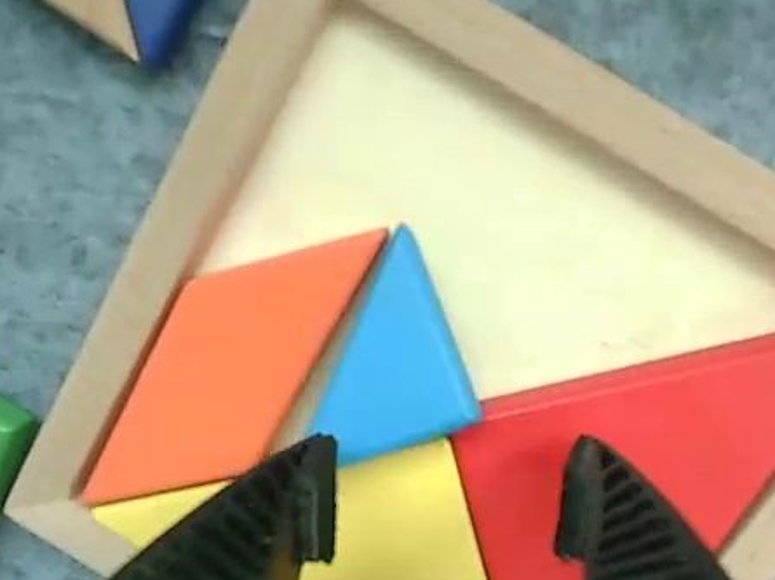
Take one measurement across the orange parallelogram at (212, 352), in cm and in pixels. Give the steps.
Actual size ~ 2.6 cm
Edge pixels: (163, 324), (294, 400)
Apparent size = sqrt((294 - 163)**2 + (400 - 324)**2) = 151 px
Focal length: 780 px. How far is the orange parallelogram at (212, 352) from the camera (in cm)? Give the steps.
Depth = focal length * actual size / apparent size = 780 * 2.6 / 151 = 13.4 cm
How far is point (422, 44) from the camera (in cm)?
12.3
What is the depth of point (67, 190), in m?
0.141
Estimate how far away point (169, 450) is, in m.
0.139
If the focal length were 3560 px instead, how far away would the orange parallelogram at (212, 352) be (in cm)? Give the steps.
Depth = focal length * actual size / apparent size = 3560 * 2.6 / 151 = 61.3 cm
